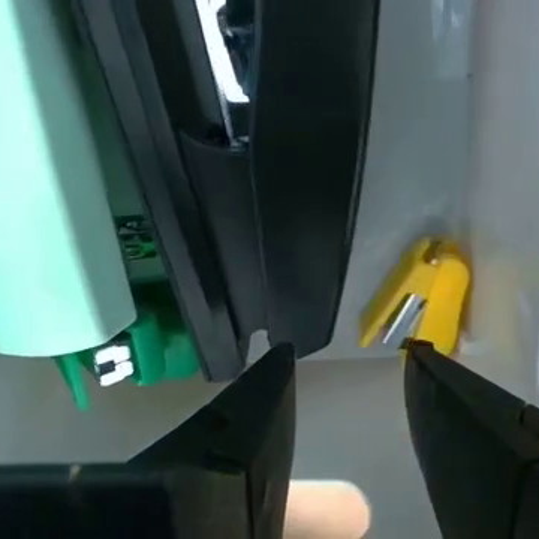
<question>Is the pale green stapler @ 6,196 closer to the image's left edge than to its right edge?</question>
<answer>Yes</answer>
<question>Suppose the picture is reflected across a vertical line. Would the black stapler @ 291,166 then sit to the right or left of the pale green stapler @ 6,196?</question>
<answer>Left</answer>
